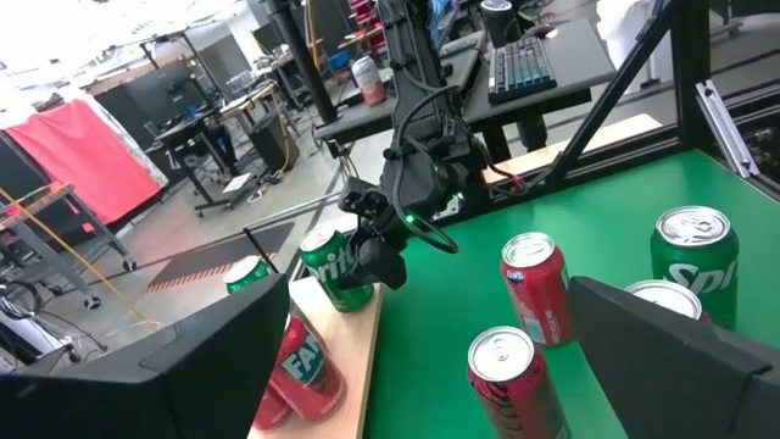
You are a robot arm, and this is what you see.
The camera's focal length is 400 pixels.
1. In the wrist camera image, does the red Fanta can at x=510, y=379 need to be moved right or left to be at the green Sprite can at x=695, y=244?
right
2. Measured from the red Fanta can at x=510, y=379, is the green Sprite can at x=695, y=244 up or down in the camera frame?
up
